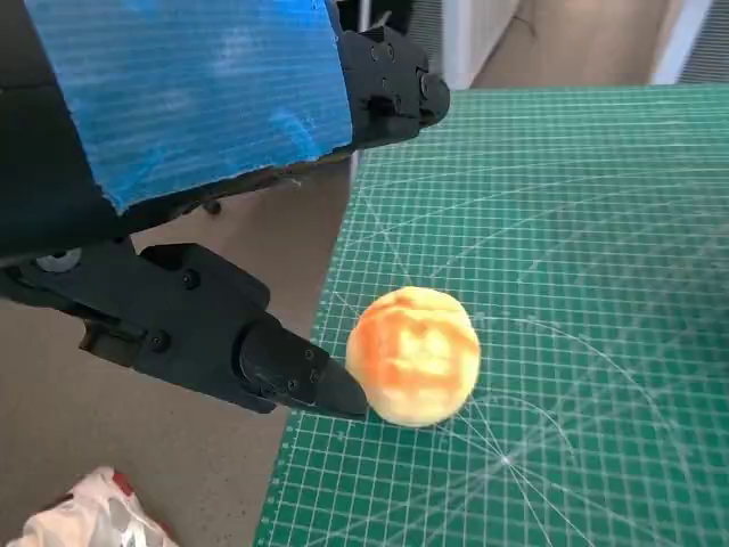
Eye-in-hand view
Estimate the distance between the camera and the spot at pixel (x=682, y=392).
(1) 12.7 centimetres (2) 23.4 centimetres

2

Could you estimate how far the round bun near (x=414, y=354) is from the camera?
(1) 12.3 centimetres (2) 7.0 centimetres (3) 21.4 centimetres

3

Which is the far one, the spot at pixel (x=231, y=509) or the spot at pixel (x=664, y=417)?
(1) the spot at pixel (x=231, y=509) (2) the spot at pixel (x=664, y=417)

1

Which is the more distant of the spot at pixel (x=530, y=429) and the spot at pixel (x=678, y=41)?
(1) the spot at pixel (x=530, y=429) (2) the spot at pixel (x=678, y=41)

2

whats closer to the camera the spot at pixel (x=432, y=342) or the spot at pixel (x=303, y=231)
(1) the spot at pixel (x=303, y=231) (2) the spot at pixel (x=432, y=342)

2

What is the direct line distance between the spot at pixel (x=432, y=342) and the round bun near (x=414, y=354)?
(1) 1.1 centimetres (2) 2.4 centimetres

1

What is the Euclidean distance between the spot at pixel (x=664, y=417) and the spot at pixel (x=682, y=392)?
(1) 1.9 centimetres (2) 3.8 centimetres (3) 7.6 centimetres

1

